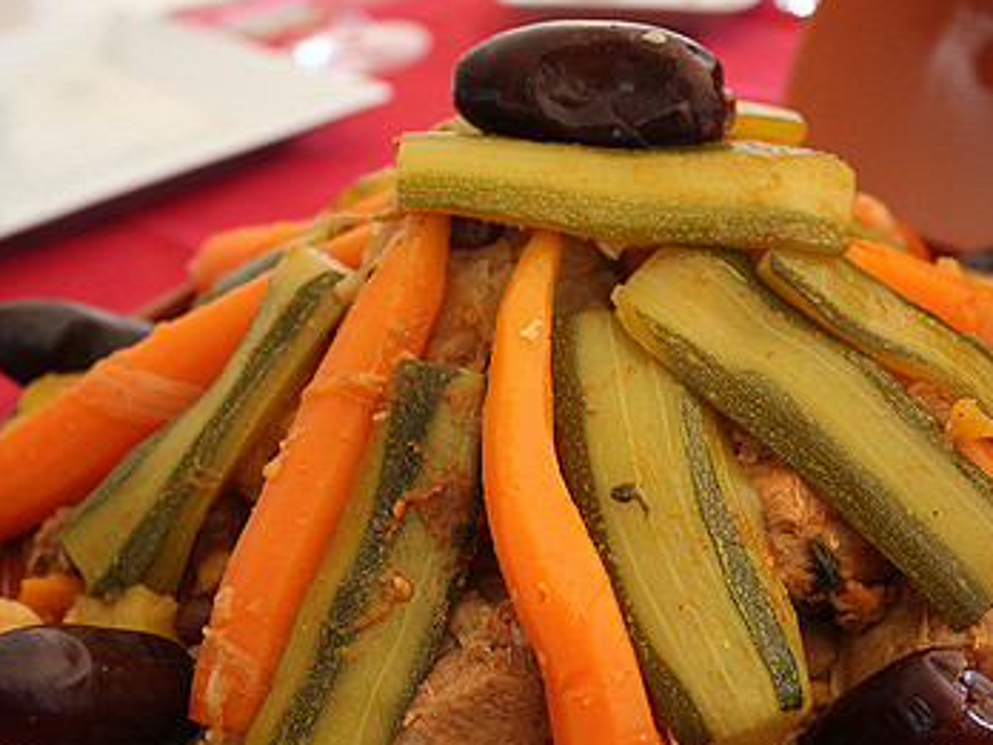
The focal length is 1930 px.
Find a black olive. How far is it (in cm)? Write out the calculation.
Position in the image: (594, 87)
Edge pixels: (452, 78), (731, 95)
Apparent size = √((731 − 452)² + (95 − 78)²) = 280 px
Real size ≈ 5.3 cm
Depth = focal length × real size / apparent size = 1930 × 5.3 / 280 = 36.5 cm
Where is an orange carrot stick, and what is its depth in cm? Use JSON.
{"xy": [569, 609], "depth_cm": 33.1}
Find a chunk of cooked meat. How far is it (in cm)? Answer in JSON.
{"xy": [472, 726], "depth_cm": 34.0}
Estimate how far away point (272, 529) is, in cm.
35.5
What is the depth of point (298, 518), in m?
0.356
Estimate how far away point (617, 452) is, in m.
0.349
